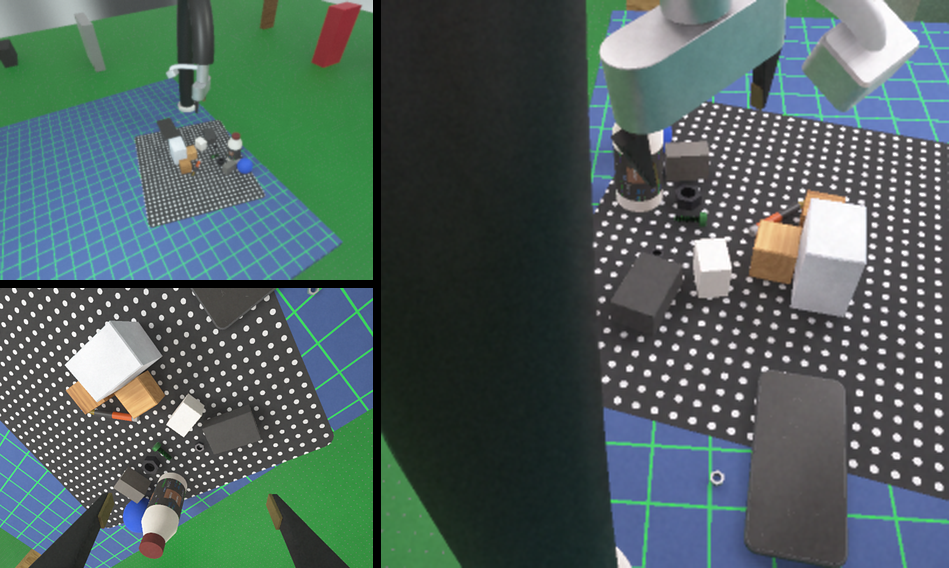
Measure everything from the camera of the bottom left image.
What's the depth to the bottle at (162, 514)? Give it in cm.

28 centimetres

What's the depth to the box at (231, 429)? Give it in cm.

28 centimetres

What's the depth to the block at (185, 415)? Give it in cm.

27 centimetres

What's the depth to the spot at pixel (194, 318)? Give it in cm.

26 centimetres

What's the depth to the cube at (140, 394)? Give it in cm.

27 centimetres

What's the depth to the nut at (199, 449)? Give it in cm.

33 centimetres

